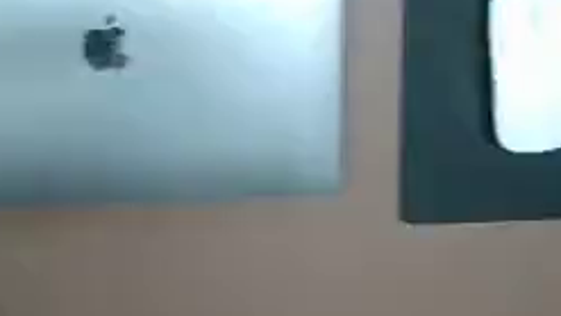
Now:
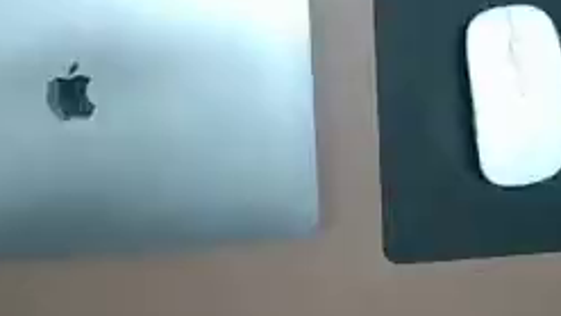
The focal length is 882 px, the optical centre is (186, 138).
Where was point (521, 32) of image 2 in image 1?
[543, 5]
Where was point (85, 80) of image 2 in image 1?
[119, 32]
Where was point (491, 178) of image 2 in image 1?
[506, 145]
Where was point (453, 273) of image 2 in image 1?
[463, 236]
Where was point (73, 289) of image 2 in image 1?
[97, 236]
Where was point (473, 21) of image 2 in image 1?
out of view
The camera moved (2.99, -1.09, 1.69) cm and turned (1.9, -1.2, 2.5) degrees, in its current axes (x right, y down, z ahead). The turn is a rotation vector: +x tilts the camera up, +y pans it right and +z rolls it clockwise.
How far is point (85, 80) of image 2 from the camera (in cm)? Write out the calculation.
Match in image 1: (119, 32)
Lens distortion: small
With the camera's turn undone = (119, 32) rotated by (-1.9, 1.2, -2.5) degrees = (134, 64)
Parallax in x = 134 - 85 = 49 px
Pixels from centre = 134 - 186 = -52 px
Depth = (focal length * move right - pixels from centre * move ahead) / parallax = (882 * 2.99 - (-52) * 1.69) / 49 = (2637.18 - (-87.88)) / 49 = 2725.06 / 49 = 55.6 cm
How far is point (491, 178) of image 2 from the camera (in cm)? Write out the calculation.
Match in image 1: (506, 145)
Lens distortion: small
With the camera's turn undone = (506, 145) rotated by (-1.9, 1.2, -2.5) degrees = (528, 160)
Parallax in x = 528 - 491 = 37 px
Pixels from centre = 528 - 186 = 342 px
Depth = (focal length * move right - pixels from centre * move ahead) / parallax = (882 * 2.99 - 342 * 1.69) / 37 = (2637.18 - 577.98) / 37 = 2059.2 / 37 = 55.7 cm
